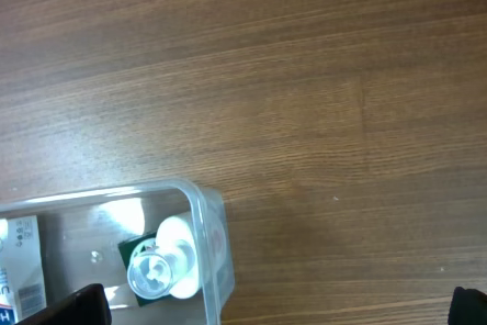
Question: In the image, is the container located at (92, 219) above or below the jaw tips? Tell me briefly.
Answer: In the image, the container located at (92, 219) is above the jaw tips.

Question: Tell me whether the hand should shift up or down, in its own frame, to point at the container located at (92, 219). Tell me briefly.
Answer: The gripper should go down.

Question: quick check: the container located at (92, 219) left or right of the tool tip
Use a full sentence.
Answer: Compared with the jaws, the container is off to the left.

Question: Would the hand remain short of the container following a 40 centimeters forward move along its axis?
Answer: Nope

